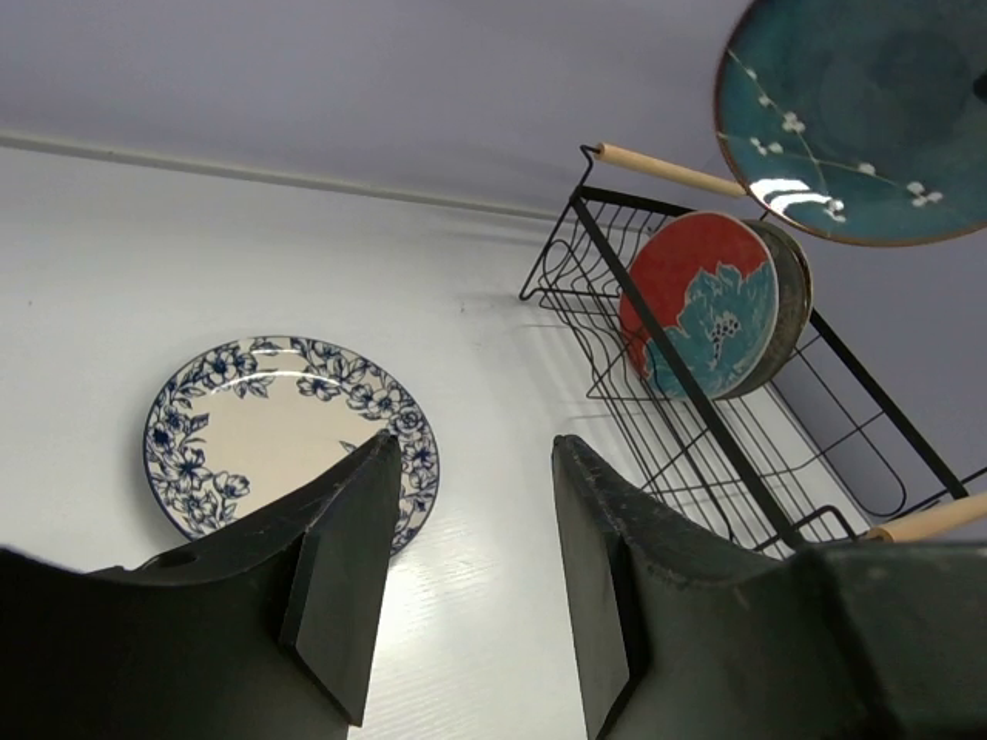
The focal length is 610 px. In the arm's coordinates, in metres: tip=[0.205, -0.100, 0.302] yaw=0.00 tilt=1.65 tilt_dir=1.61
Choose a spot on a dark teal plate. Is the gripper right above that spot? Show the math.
Dark teal plate: pixel (852, 100)
Where the gripper would land: (271, 733)
Error right in the picture: about 0.222 m
Error up in the picture: about 0.297 m
Picture right, in the arm's axes = (cos(yaw), sin(yaw)) = (cos(0.00), sin(0.00)) = (1.000, 0.000)
Picture up, in the arm's axes = (-sin(yaw), cos(yaw)) = (0.000, 1.000)
Move = error right * picture right + error up * picture up = 0.222 * (1.000, 0.000) + 0.297 * (0.000, 1.000) = (0.222, 0.297) m
New position = tip + move = (0.205, -0.100) + (0.222, 0.297) = (0.427, 0.197) m
Length of the move = sqrt(0.222^2 + 0.297^2) = 0.371 m
Lined up (within 0.02 m)? 0.371 >= 0.02, so no
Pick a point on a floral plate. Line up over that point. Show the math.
Floral plate: pixel (262, 412)
Where the gripper would land: (271, 733)
Error right in the picture: about -0.061 m
Error up in the picture: about 0.215 m
Picture right, in the arm's axes = (cos(yaw), sin(yaw)) = (cos(0.00), sin(0.00)) = (1.000, 0.000)
Picture up, in the arm's axes = (-sin(yaw), cos(yaw)) = (0.000, 1.000)
Move = error right * picture right + error up * picture up = -0.061 * (1.000, 0.000) + 0.215 * (0.000, 1.000) = (-0.061, 0.215) m
New position = tip + move = (0.205, -0.100) + (-0.061, 0.215) = (0.144, 0.115) m
Length of the move = sqrt((-0.061)^2 + 0.215^2) = 0.223 m
Lined up to begin with (within 0.02 m)? 0.223 >= 0.02, so no
